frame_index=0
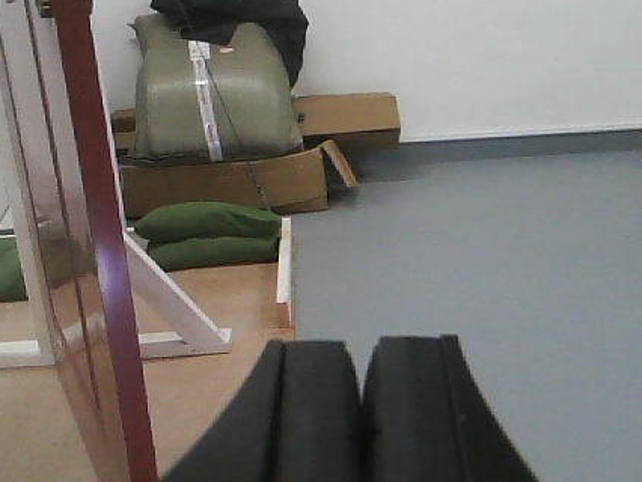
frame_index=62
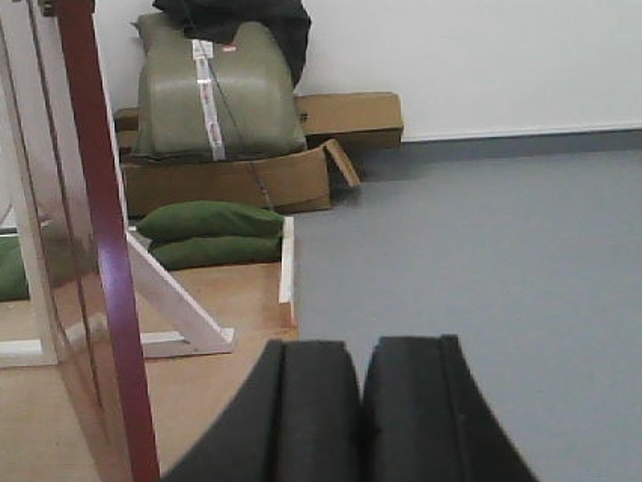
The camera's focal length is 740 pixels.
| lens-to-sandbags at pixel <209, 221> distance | 2.43 m |
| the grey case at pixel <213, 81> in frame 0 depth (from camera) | 2.78 m |
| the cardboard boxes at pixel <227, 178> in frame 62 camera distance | 2.84 m |
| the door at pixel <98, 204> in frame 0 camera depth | 0.97 m |
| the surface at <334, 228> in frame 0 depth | 2.76 m |
